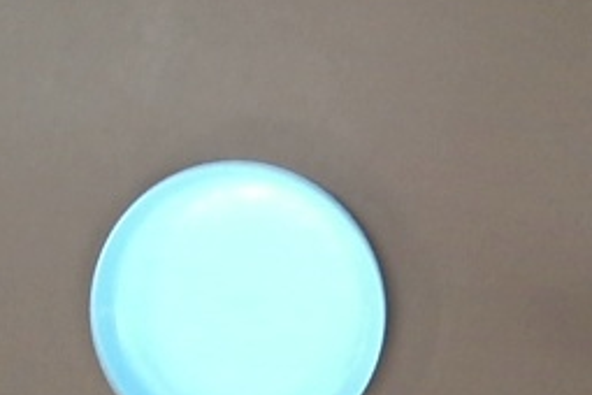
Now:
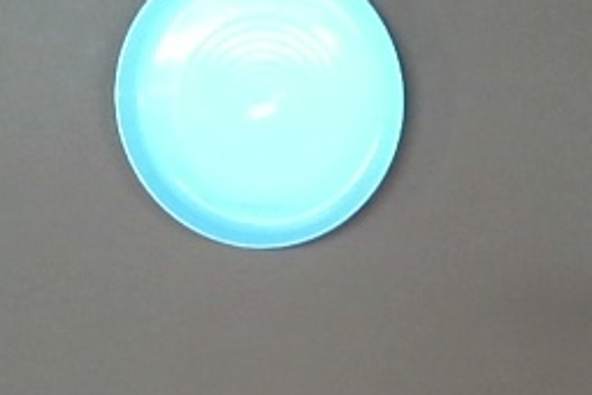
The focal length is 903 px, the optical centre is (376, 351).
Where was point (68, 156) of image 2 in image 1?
[41, 337]
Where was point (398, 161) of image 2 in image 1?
[375, 383]
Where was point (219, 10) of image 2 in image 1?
[208, 216]
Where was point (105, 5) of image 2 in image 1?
[95, 196]
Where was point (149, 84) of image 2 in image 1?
[130, 280]
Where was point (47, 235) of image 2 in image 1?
out of view
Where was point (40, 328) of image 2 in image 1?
out of view
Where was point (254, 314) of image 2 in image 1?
out of view
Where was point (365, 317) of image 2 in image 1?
out of view
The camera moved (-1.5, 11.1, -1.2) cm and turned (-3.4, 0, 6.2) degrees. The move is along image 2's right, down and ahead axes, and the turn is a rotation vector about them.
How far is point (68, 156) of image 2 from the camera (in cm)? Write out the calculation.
Match in image 1: (41, 337)
Lens distortion: small
Without the rotation = (41, 337) rotated by (3.4, 0, -6.2) degrees = (38, 320)
Shift in y = 320 - 156 = 164 px
Pixels from centre = 320 - 351 = -31 px
Depth = (focal length * move down - pixels from centre * move ahead) / shift = (903 * 11.1 - (-31) * (-1.2)) / 164 = (10023.3 - 37.2) / 164 = 9986.1 / 164 = 60.9 cm
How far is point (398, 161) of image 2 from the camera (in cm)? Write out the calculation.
Match in image 1: (375, 383)
Lens distortion: small
Without the rotation = (375, 383) rotated by (3.4, 0, -6.2) degrees = (376, 329)
Shift in y = 329 - 161 = 168 px
Pixels from centre = 329 - 351 = -22 px
Depth = (focal length * move down - pixels from centre * move ahead) / shift = (903 * 11.1 - (-22) * (-1.2)) / 168 = (10023.3 - 26.4) / 168 = 9996.9 / 168 = 59.5 cm
